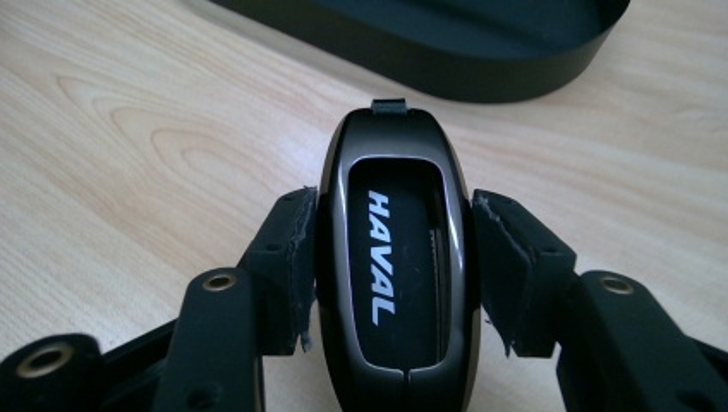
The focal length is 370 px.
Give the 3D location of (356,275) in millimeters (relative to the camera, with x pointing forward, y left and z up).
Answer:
(84, 2, -16)

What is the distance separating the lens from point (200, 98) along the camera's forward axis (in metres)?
0.199

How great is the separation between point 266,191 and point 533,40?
6.78 inches

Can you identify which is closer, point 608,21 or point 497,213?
point 497,213

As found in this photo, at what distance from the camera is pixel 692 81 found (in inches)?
7.82

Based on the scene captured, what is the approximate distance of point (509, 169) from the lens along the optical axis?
175mm

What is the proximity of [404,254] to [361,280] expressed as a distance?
1.2 cm

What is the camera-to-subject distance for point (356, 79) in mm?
203

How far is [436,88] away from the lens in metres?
0.190

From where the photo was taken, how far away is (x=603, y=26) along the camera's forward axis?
210 mm

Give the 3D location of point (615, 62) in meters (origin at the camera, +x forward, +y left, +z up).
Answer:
(0.206, -0.140, 0.080)

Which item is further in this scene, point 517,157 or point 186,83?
point 186,83

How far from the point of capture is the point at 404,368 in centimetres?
7.7

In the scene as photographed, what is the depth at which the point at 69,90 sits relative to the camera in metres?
0.204

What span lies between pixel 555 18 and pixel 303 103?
0.160m

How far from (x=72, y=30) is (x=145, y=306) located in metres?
0.192

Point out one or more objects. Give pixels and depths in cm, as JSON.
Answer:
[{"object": "glossy black car key fob", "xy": [395, 258], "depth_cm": 8.6}]

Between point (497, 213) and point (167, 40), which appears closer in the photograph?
point (497, 213)
